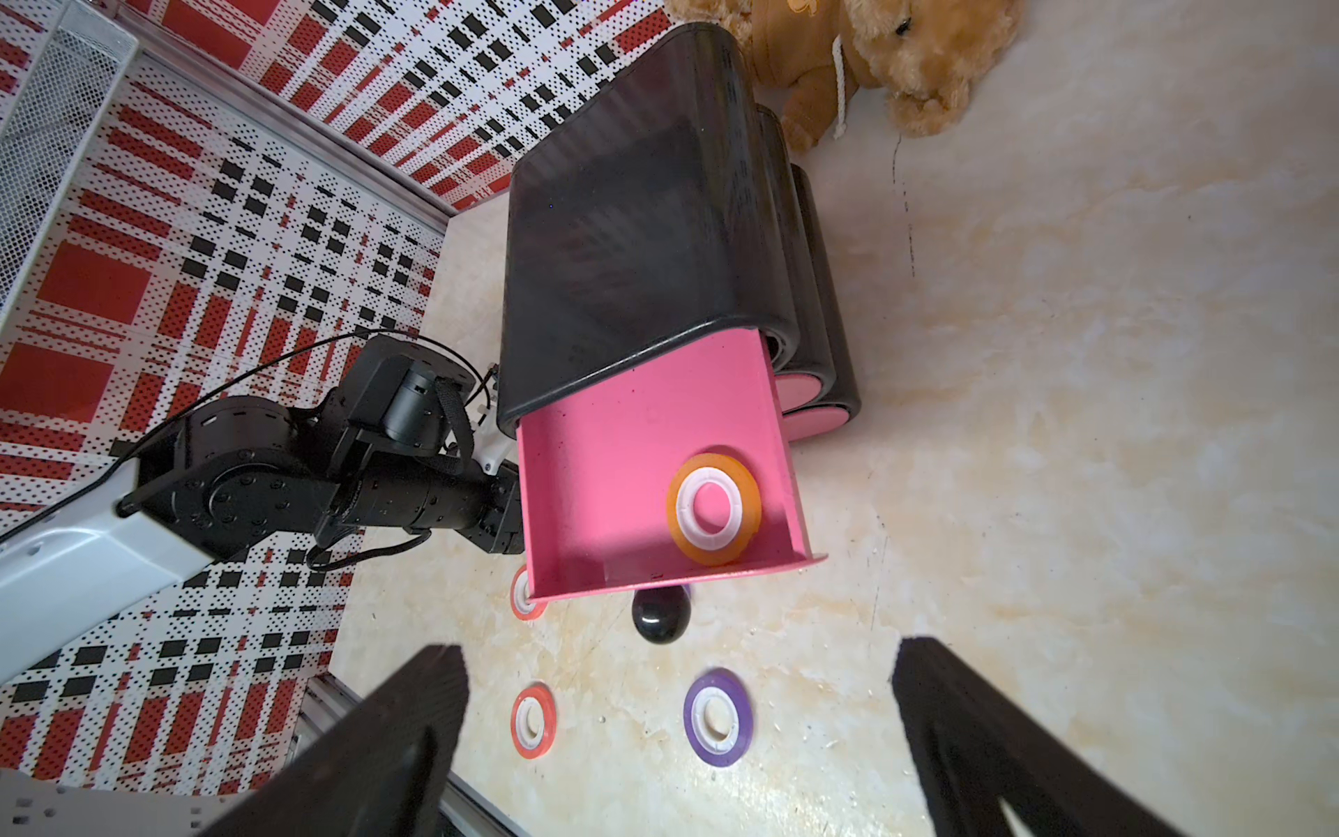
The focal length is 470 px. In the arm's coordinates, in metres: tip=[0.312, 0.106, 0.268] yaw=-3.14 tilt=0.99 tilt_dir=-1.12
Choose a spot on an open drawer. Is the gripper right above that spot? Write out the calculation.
Open drawer: pixel (622, 434)
Where the gripper would land: (905, 642)
Error right in the image: about -0.126 m
Error up in the image: about 0.113 m
Image right, in the arm's axes = (cos(yaw), sin(yaw)) = (cos(-3.14), sin(-3.14)) = (-1.000, -0.002)
Image up, in the arm's axes = (-sin(yaw), cos(yaw)) = (0.002, -1.000)
Move = error right * image right + error up * image up = -0.126 * (-1.000, -0.002) + 0.113 * (0.002, -1.000) = (0.126, -0.113) m
Goal = tip + move = (0.312, 0.106) + (0.126, -0.113) = (0.438, -0.007) m
Distance to move = sqrt(0.126^2 + (-0.113)^2) = 0.169 m
Lined up (within 0.02 m)? 0.169 >= 0.02, so no
